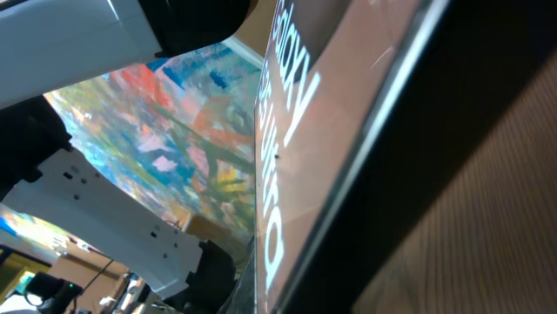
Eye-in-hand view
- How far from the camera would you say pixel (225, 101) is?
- 89.6 centimeters.
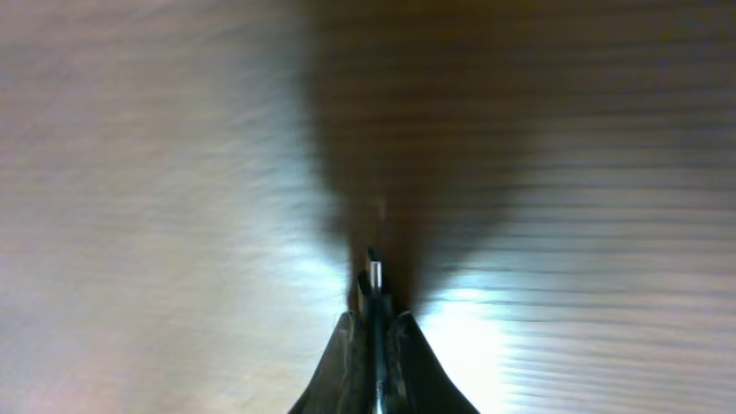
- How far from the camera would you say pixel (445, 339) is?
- 9.8 centimeters.
